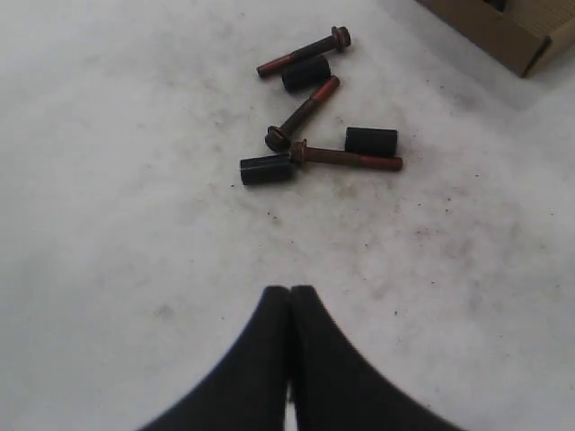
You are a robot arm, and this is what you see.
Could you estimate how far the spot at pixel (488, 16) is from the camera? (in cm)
Estimated at 31.0 cm.

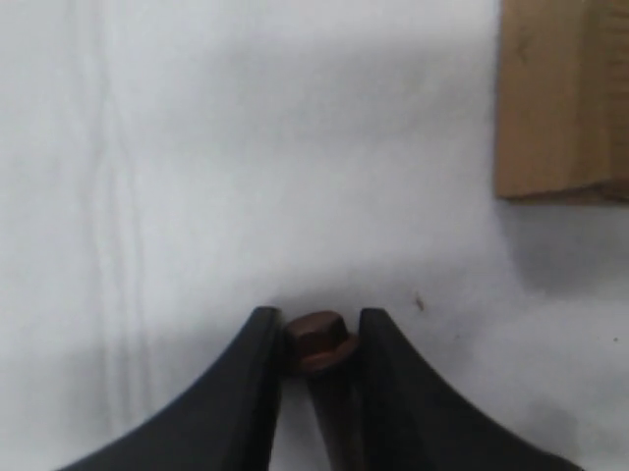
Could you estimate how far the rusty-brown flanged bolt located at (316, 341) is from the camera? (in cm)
Estimated at 10.9 cm.

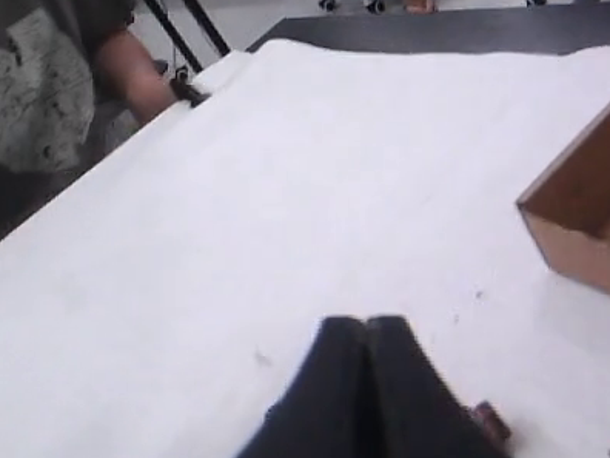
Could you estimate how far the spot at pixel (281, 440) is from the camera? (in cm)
Estimated at 8.3 cm.

